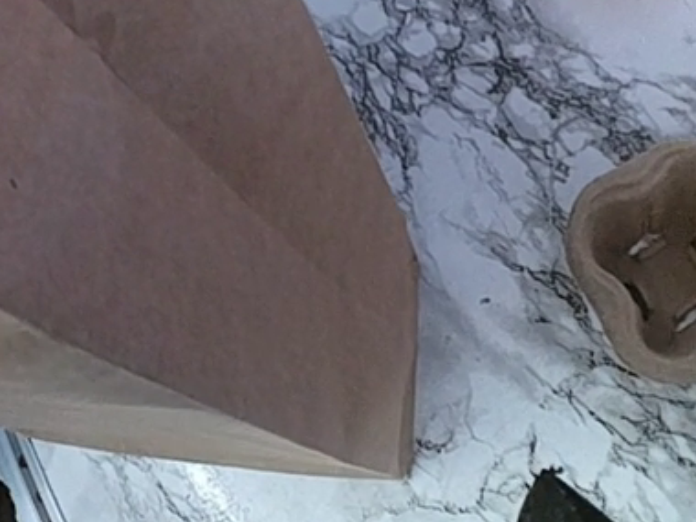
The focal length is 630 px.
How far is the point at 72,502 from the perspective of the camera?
1.133ft

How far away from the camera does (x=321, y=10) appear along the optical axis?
432 millimetres

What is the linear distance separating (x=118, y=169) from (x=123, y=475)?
299 mm

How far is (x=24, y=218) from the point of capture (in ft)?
0.265

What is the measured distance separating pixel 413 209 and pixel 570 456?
160 millimetres

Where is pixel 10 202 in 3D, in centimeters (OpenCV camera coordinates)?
(-4.6, -0.8, 7.8)

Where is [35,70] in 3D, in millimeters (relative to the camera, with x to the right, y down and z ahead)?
(-45, -27, 81)

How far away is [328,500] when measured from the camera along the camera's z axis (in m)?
0.312

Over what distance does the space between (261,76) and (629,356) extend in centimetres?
20.0

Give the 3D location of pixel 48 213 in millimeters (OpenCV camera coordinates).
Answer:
(-43, -7, 85)

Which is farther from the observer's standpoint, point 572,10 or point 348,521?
point 572,10

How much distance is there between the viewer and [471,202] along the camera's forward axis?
1.149 ft

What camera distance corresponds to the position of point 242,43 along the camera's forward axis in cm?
13.6

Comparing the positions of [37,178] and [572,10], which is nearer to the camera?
[37,178]

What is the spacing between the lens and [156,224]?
10.9cm

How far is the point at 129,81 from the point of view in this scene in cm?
10.1

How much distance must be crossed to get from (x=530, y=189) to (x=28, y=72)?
0.303 m

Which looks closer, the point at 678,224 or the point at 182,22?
the point at 182,22

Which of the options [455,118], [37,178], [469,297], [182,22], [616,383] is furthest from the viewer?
[455,118]

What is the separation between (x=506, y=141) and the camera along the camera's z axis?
14.05 inches

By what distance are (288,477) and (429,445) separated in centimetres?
7.6

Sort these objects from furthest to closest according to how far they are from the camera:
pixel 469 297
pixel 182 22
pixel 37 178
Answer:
pixel 469 297, pixel 182 22, pixel 37 178

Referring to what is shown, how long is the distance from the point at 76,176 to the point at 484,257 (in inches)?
10.75
